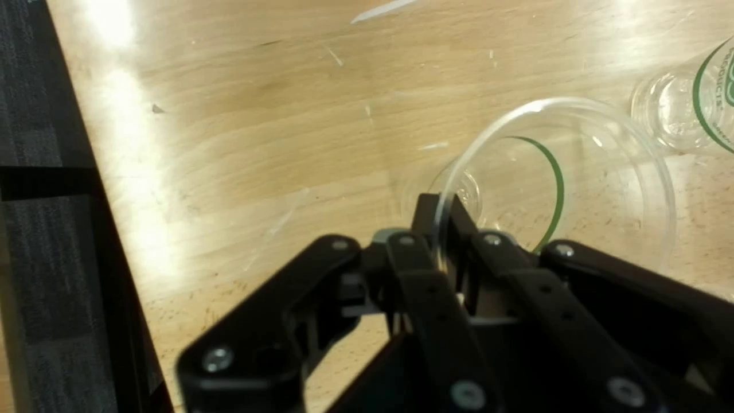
Q1. what is distance of the point at x=99, y=35 to the camera
No need to be exact. Reply in plain English.
A1. Close to 23cm.

Q2. what is distance of the point at x=244, y=320 to the camera
No need to be exact. Reply in plain English.
A2. Close to 9cm.

Q3. what is distance of the point at x=293, y=331 to the camera
No need to be exact. Reply in plain English.
A3. Close to 9cm.

Q4. what is distance of the point at x=655, y=153 to the camera
No need to be exact. Reply in plain English.
A4. Close to 26cm.

